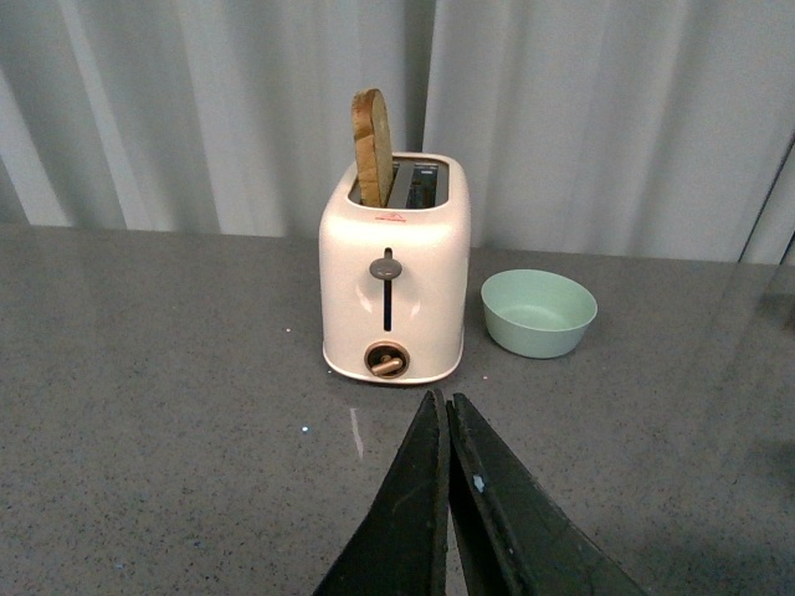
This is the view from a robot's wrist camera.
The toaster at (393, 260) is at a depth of 37.1 cm.
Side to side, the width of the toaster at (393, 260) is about 12.2 cm.
